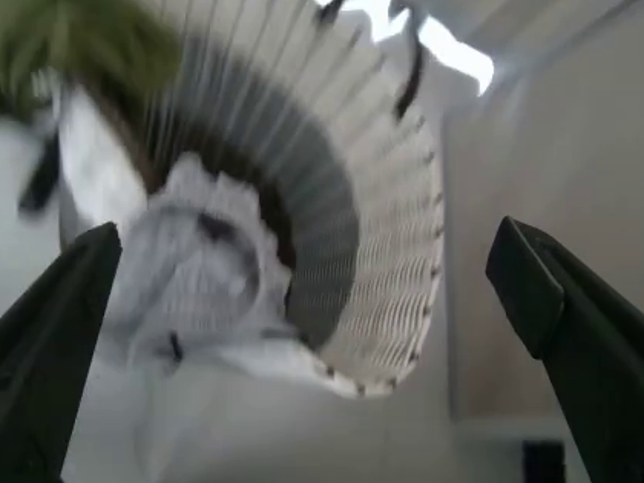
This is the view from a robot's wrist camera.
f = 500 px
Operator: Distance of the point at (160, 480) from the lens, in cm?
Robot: About 70.2 cm.
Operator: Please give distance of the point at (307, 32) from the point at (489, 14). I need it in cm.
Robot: About 93.4 cm.
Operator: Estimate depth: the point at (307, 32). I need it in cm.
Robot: About 55.4 cm.
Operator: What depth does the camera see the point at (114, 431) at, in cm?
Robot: About 68.8 cm.
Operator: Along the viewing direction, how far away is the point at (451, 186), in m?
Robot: About 1.253 m.
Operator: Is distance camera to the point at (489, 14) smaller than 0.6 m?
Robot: No.
